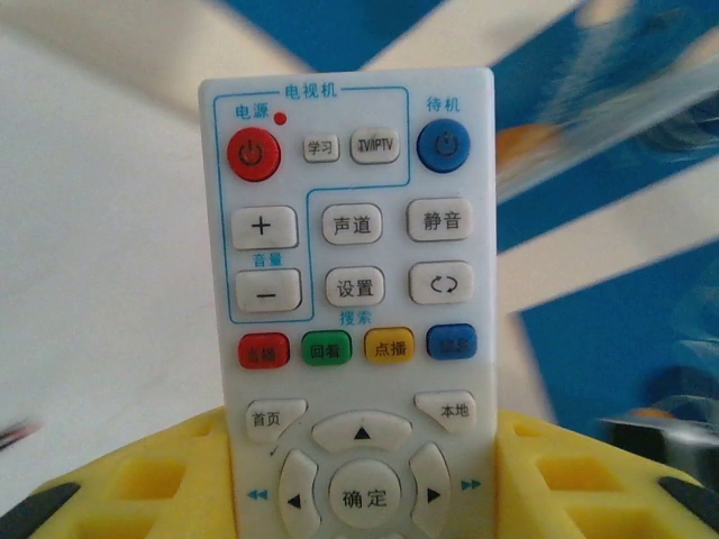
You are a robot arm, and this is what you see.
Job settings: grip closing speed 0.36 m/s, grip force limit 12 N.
<question>The spot at (404,90) or the spot at (258,39), which one's closer?</question>
<answer>The spot at (404,90).</answer>
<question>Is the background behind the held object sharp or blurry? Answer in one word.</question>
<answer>Blurry</answer>
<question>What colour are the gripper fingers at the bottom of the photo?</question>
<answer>Yellow with black parts</answer>
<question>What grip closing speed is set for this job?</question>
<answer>The grip closing speed is set to 0.36 m/s.</answer>
<question>Find the depth of the remote control near (349,225).</question>
<answer>About 70 mm.</answer>
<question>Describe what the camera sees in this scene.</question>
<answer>A white remote control with Chinese labels is held upright between two yellow gripper fingers. It has grey-white buttons along with some red, green, yellow and blue ones. The background is blurry, with pale areas and patches of blue.</answer>
